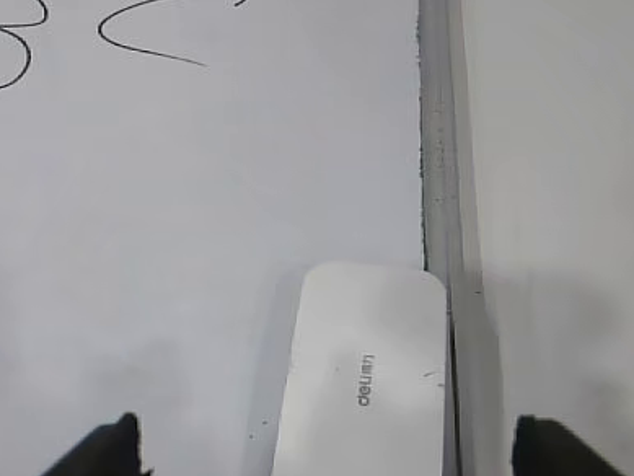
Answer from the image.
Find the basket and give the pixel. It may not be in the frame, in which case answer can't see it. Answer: can't see it
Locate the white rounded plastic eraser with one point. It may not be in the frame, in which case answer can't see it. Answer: 359,418
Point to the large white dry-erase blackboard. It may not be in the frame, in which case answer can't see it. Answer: 445,189
